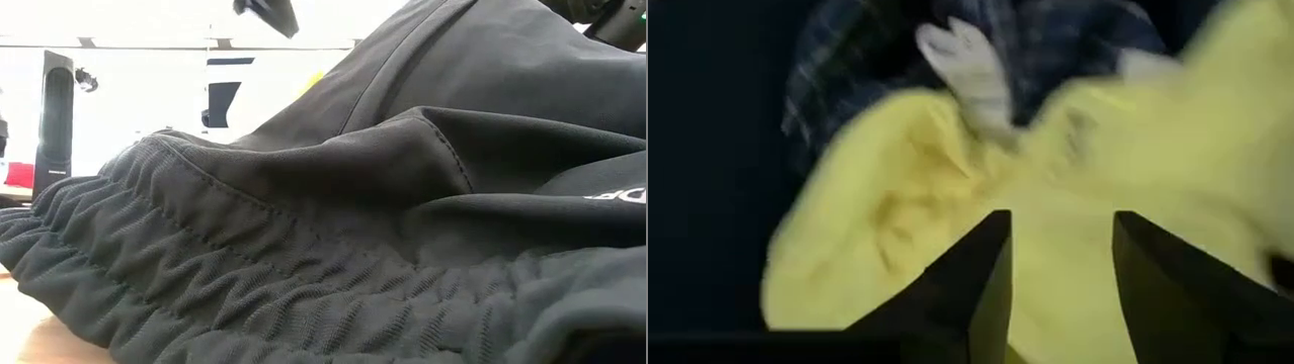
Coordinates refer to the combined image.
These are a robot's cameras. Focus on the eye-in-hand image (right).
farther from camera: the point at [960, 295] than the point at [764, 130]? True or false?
False
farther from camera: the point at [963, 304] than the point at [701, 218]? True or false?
False
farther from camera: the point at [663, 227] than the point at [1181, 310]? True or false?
True
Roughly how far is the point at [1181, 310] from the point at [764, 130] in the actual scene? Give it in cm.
33.3 cm
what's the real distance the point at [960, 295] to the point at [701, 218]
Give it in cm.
30.2 cm
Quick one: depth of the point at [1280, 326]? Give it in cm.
5.6 cm
